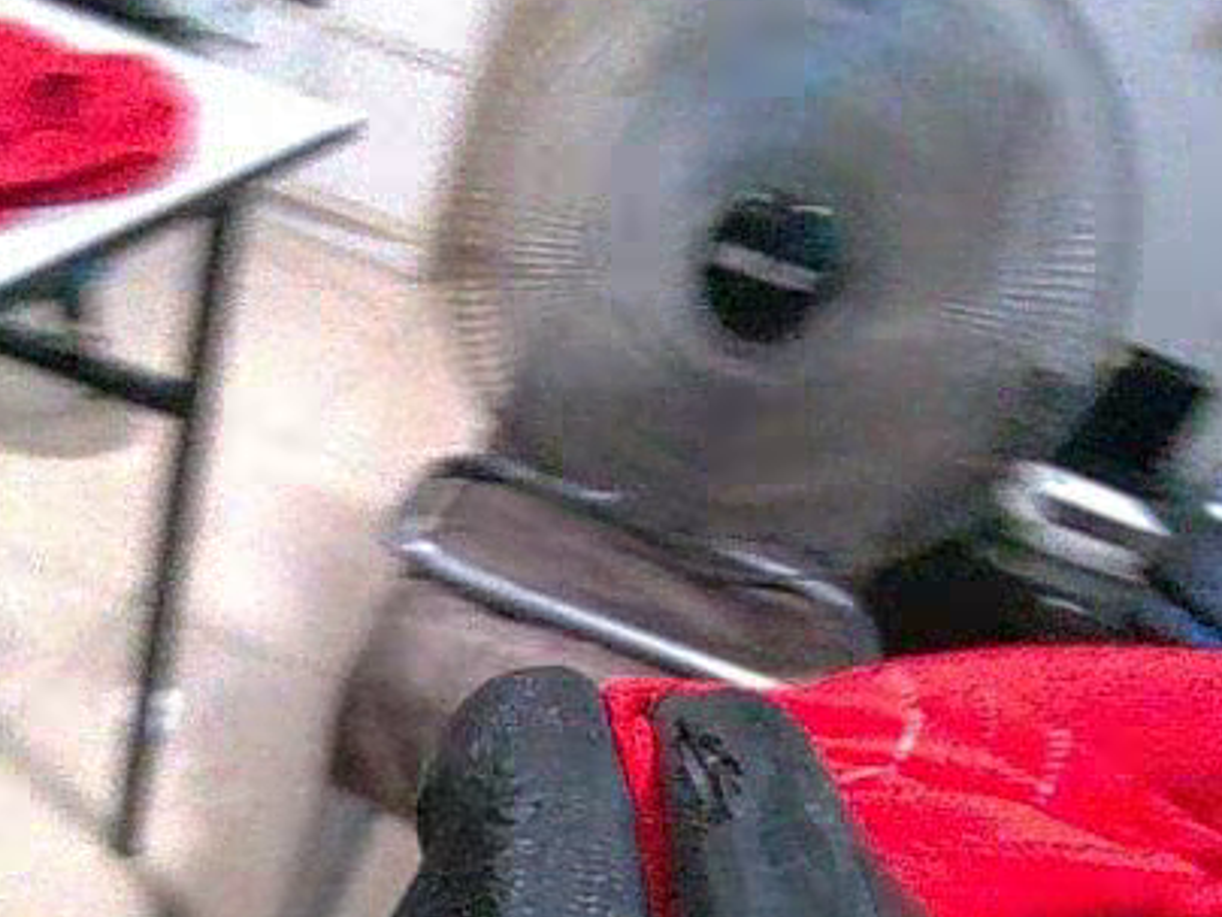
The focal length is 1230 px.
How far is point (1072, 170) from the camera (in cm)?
82.4
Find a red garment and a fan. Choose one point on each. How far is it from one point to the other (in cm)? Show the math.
Red garment: pixel (1202, 857), depth ≈ 11.2 cm
Fan: pixel (793, 234), depth ≈ 84.7 cm
Gap across the image ≈ 32.6 cm
Depth gap = 84.7 - 11.2 = 73.5 cm
Distance = sqrt(gap across the image^2 + depth gap^2) = sqrt(32.6^2 + 73.5^2) = 80.4 cm
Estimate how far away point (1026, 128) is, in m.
0.819
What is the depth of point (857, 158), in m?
0.832
